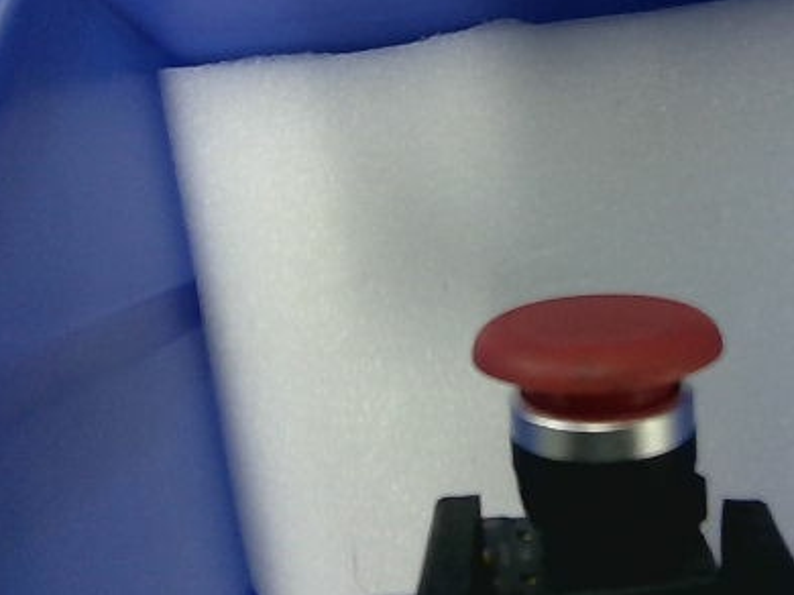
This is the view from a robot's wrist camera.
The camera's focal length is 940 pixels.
**Question:** With respect to the blue bin at <62, 545>, does the red button appear down or up in the frame?
**Answer:** Up

**Question:** To put the blue bin at <62, 545> where the red button is, should it go right or left in the photo?
**Answer:** Right

